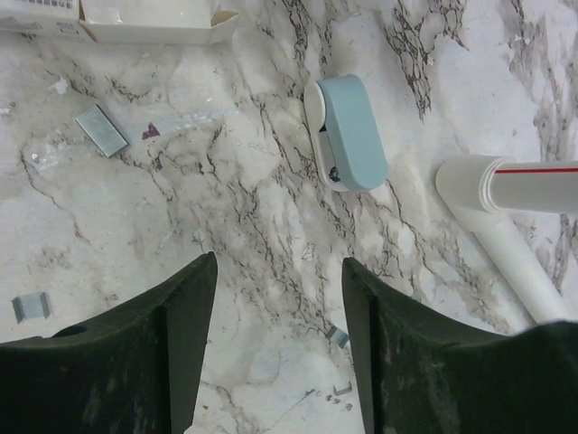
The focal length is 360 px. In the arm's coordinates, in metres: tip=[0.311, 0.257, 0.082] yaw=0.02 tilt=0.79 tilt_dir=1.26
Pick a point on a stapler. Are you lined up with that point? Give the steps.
Stapler: at (348, 148)
Going straight down, the gripper lands at: (248, 238)
Error right in the picture ≈ 0.046 m
Error up in the picture ≈ 0.050 m
Picture right, in the arm's axes = (cos(yaw), sin(yaw)) = (cos(0.02), sin(0.02)) = (1.000, 0.020)
Picture up, in the arm's axes = (-sin(yaw), cos(yaw)) = (-0.020, 1.000)
Move = error right × picture right + error up × picture up = 0.046 × (1.000, 0.020) + 0.050 × (-0.020, 1.000) = (0.045, 0.051) m
Goal = tip + move = (0.311, 0.257) + (0.045, 0.051) = (0.356, 0.308) m
Length of the move = √(0.045² + 0.051²) = 0.068 m
Lined up (within 0.02 m)? 0.068 ≥ 0.02, so no
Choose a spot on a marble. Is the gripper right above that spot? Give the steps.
Marble: at (476, 76)
Going straight down, the gripper lands at: (248, 238)
Error right in the picture ≈ 0.162 m
Error up in the picture ≈ 0.103 m
Picture right, in the arm's axes = (cos(yaw), sin(yaw)) = (cos(0.02), sin(0.02)) = (1.000, 0.020)
Picture up, in the arm's axes = (-sin(yaw), cos(yaw)) = (-0.020, 1.000)
Move = error right × picture right + error up × picture up = 0.162 × (1.000, 0.020) + 0.103 × (-0.020, 1.000) = (0.160, 0.106) m
Goal = tip + move = (0.311, 0.257) + (0.160, 0.106) = (0.471, 0.363) m
Length of the move = √(0.160² + 0.106²) = 0.192 m
Lined up (within 0.02 m)? 0.192 ≥ 0.02, so no
